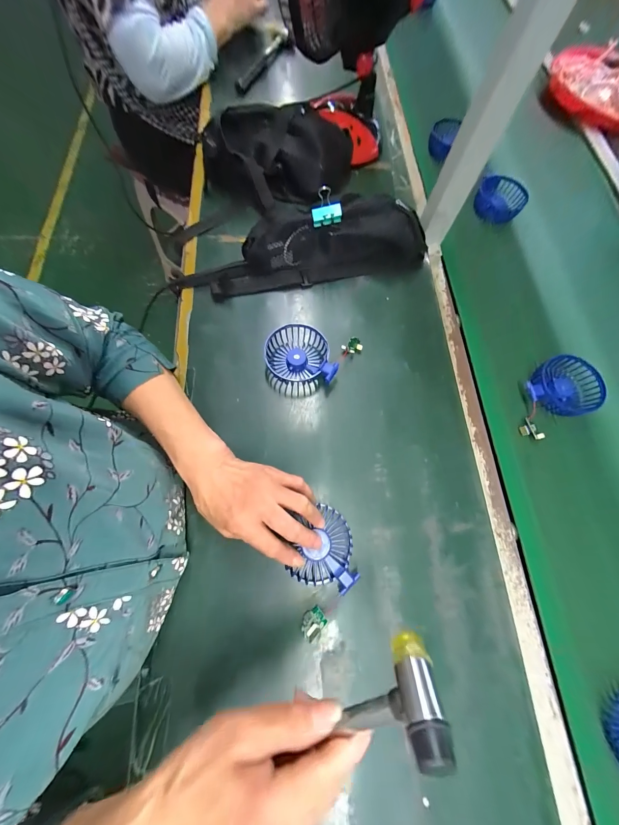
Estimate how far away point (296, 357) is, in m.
0.400
